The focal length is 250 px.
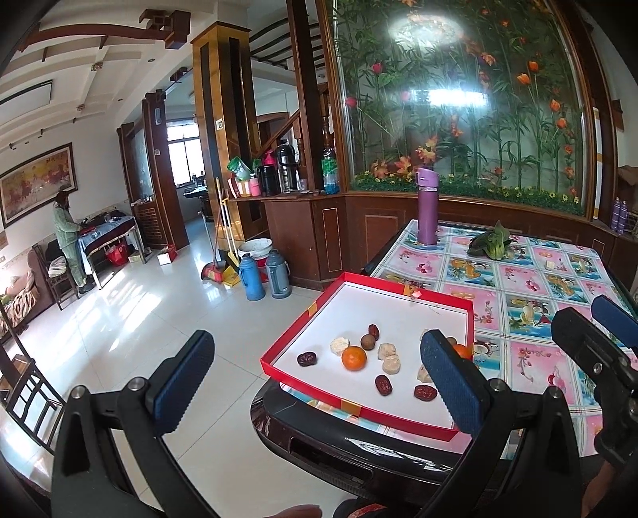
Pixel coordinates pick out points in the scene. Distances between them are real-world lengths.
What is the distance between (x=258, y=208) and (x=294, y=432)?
7.205 ft

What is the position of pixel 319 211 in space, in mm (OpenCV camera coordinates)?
(19, -346, 1646)

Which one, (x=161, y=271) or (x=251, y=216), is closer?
(x=251, y=216)

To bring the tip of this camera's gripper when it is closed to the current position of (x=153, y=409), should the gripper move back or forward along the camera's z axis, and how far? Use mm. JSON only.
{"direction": "back", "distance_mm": 77}

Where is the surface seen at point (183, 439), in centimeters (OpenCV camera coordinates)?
(-61.9, 82.6, 79.4)

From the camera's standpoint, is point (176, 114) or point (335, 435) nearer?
point (335, 435)

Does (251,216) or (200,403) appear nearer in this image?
(200,403)

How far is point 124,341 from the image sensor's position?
142.9 centimetres

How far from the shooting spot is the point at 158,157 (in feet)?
8.865

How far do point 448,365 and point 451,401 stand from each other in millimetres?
15

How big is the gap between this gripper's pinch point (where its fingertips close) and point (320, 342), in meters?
0.242

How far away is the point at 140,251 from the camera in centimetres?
292.2

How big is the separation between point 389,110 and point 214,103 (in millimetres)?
1484

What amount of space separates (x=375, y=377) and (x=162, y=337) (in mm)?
1748

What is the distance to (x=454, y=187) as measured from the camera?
1.309 m

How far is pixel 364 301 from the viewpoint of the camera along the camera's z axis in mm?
441

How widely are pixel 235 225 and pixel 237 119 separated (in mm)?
994

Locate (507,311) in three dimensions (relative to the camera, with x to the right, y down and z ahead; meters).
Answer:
(0.368, 0.094, 0.360)

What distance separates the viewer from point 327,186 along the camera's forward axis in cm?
162.4

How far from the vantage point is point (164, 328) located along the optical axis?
62.28 inches

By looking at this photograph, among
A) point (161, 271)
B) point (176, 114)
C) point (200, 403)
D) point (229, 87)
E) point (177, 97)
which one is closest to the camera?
point (200, 403)

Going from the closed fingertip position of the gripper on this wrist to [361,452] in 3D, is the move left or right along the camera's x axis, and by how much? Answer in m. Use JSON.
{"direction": "right", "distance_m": 0.049}

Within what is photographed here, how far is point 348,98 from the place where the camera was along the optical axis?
136.8cm

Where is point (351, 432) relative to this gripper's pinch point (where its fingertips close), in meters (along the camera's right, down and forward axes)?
(0.039, 0.156, 0.095)

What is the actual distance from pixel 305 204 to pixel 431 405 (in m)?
1.505

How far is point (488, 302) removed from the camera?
0.397m

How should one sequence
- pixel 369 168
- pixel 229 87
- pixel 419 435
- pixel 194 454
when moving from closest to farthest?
pixel 419 435
pixel 194 454
pixel 369 168
pixel 229 87
